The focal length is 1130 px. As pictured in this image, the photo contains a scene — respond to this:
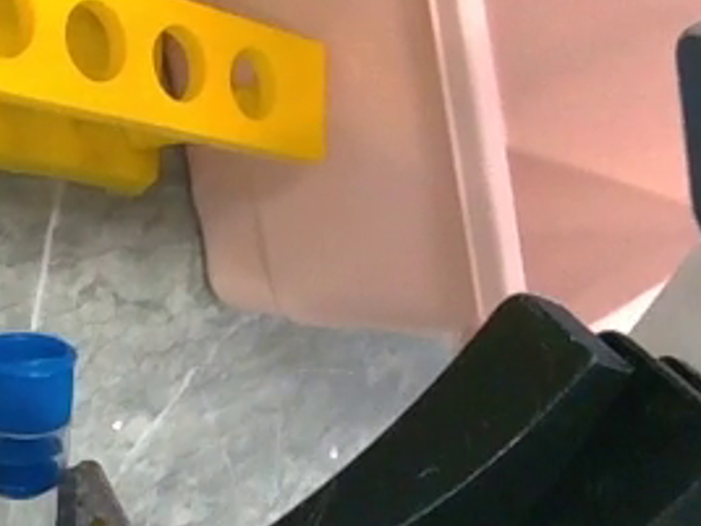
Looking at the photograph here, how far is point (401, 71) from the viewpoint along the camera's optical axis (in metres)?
0.36

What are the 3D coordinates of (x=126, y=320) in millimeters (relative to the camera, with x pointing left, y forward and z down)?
(84, 423, 21)

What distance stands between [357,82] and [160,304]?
124 millimetres

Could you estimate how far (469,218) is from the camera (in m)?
0.35

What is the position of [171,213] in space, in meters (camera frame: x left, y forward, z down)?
(0.071, 0.445, -0.020)

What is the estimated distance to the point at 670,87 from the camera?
52.5 cm

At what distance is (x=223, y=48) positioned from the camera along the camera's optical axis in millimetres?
338

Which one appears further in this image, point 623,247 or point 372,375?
point 372,375

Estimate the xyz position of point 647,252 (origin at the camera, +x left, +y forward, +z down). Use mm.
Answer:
(-111, 481, -3)

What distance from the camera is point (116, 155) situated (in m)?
0.41

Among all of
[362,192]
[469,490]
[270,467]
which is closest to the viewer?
[469,490]

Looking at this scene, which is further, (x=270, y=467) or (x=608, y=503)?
(x=270, y=467)

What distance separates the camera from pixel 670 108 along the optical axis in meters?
0.53

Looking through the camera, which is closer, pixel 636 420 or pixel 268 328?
pixel 636 420

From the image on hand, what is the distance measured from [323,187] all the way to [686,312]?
0.21 metres

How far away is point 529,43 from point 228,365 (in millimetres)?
206

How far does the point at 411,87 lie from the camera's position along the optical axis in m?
0.36

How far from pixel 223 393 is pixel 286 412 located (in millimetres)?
42

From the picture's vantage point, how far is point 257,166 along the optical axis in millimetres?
413

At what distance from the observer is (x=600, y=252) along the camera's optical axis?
488 mm

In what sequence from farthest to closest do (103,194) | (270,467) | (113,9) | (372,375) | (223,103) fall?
(372,375), (270,467), (103,194), (223,103), (113,9)

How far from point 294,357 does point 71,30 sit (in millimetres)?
230

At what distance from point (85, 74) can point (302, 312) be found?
0.481ft
